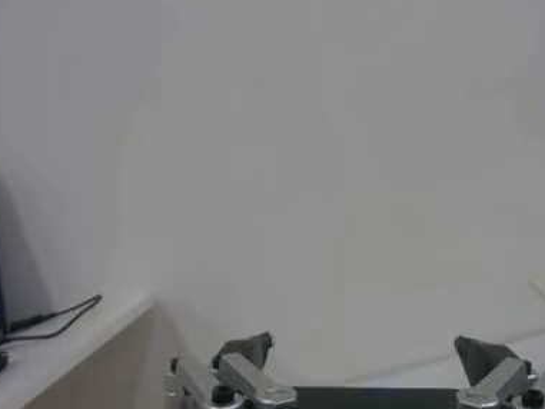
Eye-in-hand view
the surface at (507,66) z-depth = 60.2 centimetres
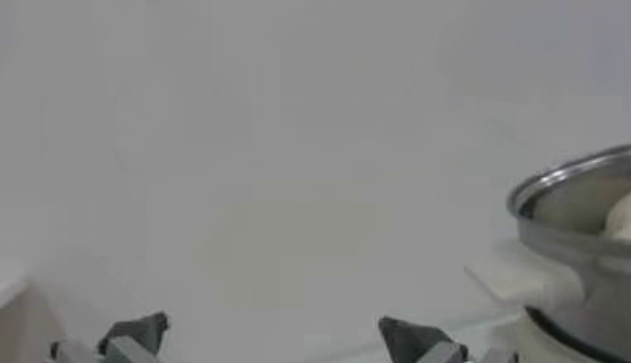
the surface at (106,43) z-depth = 62.5 centimetres
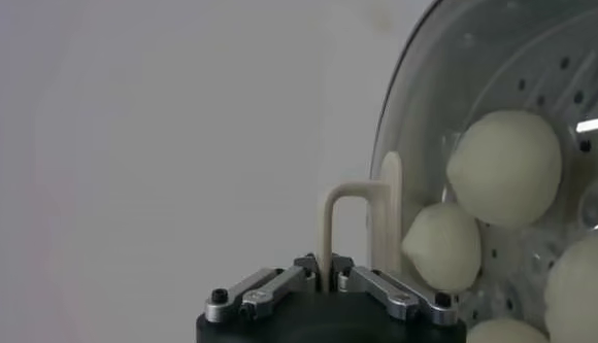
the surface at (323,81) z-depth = 55.7 centimetres
